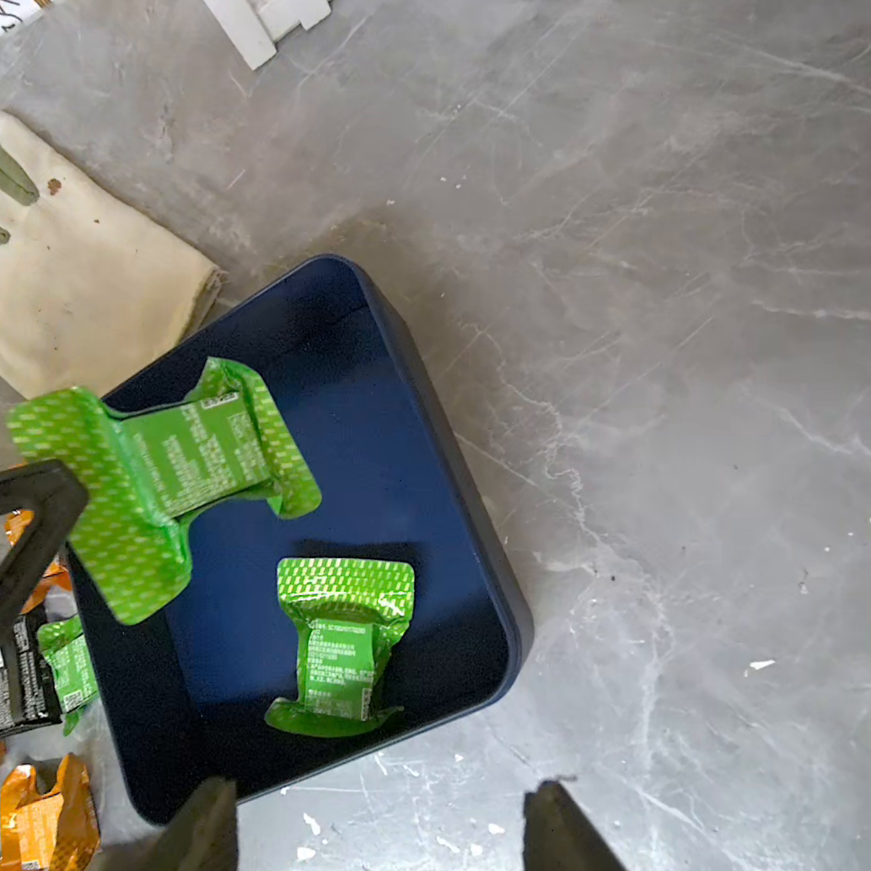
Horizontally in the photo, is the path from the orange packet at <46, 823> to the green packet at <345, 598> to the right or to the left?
Right
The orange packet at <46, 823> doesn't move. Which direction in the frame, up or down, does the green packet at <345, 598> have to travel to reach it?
Down
